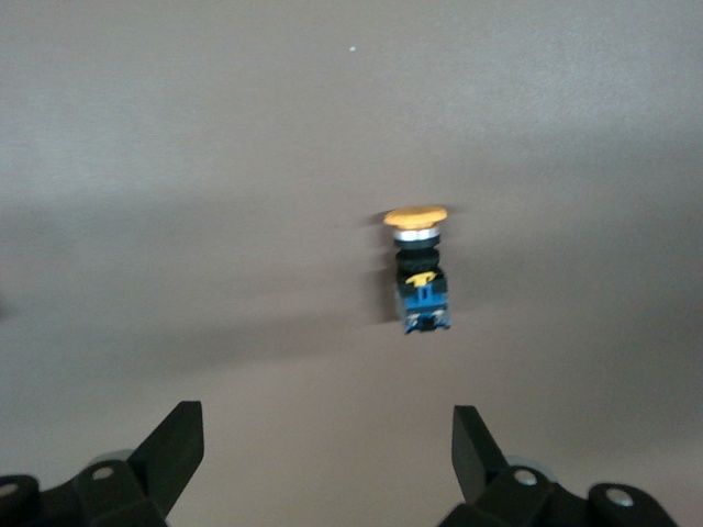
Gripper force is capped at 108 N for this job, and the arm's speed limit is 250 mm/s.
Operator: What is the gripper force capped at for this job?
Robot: The gripper force is capped at 108 N.
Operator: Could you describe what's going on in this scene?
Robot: A push-button switch with a yellow-orange mushroom-shaped cap, a black middle and a blue base lies on a plain greyish surface. Two black gripper fingers reach in from the bottom left and bottom right corners. Nothing is being held between them.
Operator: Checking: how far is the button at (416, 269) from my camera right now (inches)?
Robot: Looking through the camera, the button at (416, 269) is about 10.4in away.
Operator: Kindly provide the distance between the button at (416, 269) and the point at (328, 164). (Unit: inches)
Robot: Measured point to point, the button at (416, 269) and the point at (328, 164) are 3.5in apart.
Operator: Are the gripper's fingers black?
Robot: Yes, both gripper fingers are black.
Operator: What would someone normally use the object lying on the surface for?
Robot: It looks like a push-button switch, which is normally pressed to control or stop a machine.
